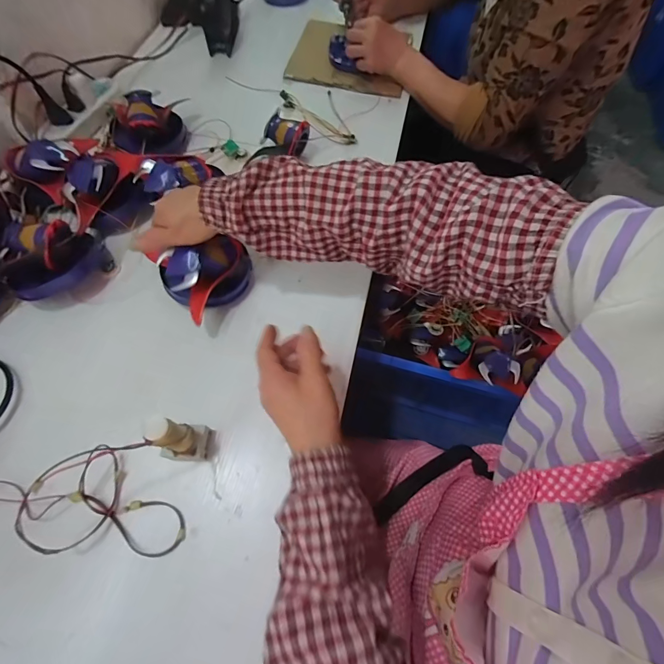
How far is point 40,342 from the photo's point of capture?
0.44 meters

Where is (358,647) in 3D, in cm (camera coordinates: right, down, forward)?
(1.6, 18.9, 21.4)

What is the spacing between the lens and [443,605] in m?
0.34

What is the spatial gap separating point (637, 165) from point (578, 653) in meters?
2.11

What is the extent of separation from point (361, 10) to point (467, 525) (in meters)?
0.92

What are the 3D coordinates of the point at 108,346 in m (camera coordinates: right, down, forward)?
(-0.274, 0.017, 0.436)

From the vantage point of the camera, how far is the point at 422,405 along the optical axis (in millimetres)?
771

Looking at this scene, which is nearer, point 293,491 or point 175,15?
point 293,491

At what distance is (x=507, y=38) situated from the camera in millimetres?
545

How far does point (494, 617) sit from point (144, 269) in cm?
50.4

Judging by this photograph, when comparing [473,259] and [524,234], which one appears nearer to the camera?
[524,234]

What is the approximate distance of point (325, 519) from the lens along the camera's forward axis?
24.8 cm

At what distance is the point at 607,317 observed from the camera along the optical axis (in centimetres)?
21.1

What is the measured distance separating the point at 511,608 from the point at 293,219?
358 mm

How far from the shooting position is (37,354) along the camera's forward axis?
0.43 metres

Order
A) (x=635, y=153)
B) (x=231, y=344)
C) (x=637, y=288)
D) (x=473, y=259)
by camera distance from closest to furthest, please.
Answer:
(x=637, y=288)
(x=473, y=259)
(x=231, y=344)
(x=635, y=153)

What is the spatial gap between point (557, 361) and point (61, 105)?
77.0cm

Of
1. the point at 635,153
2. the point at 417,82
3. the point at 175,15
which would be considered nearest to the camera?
the point at 417,82

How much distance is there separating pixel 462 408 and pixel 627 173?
5.354 ft

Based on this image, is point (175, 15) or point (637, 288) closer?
point (637, 288)

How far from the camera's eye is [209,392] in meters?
0.42

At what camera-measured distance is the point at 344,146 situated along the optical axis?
0.60 m

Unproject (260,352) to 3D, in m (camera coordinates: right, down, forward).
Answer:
(-0.066, 0.018, 0.328)
